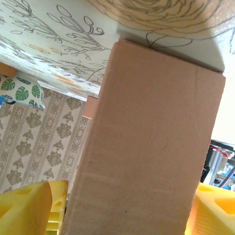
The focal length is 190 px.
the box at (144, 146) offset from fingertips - 1.0 centimetres to the right / 3.4 centimetres up / 1.4 centimetres back
